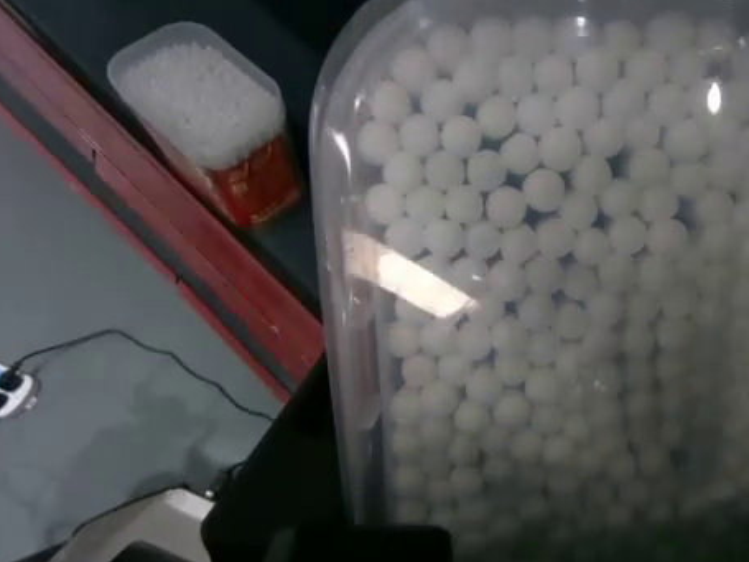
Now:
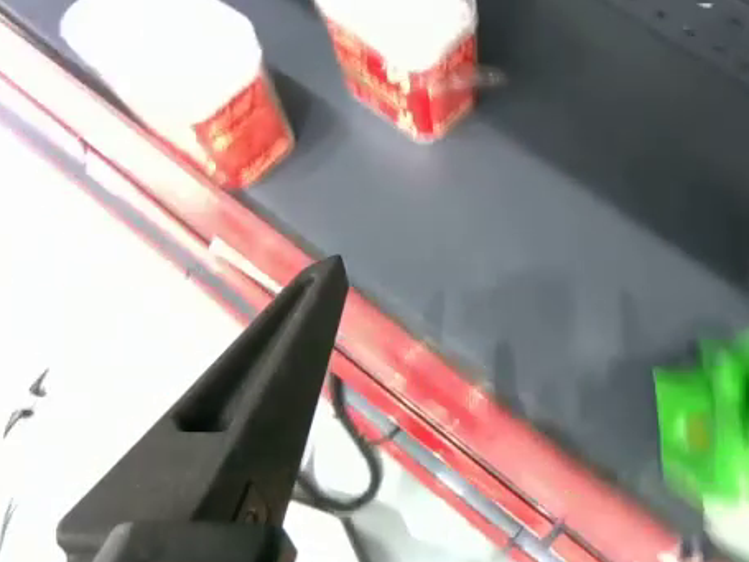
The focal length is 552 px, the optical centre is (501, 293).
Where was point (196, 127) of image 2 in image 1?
[212, 171]
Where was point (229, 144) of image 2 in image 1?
[244, 190]
